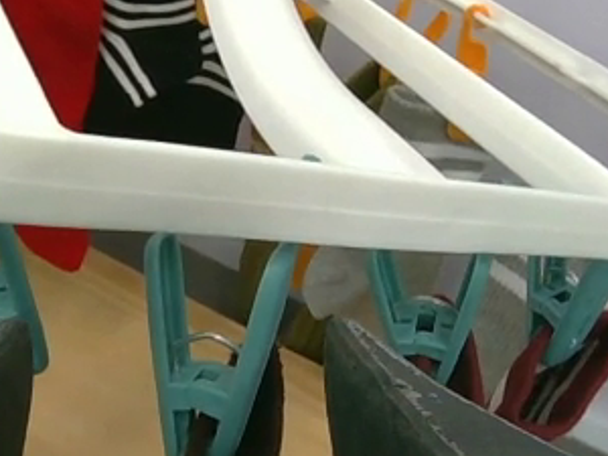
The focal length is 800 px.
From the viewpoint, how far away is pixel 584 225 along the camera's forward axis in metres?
0.195

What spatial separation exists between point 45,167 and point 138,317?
0.608 metres

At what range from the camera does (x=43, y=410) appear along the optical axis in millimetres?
634

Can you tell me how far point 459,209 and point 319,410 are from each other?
52.7 centimetres

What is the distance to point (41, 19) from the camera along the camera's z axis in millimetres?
407

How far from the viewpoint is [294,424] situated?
66.5 cm

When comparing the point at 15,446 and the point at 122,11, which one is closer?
the point at 15,446

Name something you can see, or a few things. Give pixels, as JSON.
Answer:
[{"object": "teal clip", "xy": [217, 365]}]

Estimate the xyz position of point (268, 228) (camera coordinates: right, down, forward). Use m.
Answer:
(-0.007, 0.000, 0.148)

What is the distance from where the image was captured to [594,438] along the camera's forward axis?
713mm

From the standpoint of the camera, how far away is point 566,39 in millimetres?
544

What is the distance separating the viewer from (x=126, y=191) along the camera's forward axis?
0.429 ft

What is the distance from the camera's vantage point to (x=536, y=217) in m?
0.184

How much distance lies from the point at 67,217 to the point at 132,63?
12.64 inches

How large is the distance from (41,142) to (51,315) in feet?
2.025

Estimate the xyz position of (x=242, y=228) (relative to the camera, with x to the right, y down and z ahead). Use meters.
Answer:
(-0.012, 0.000, 0.146)
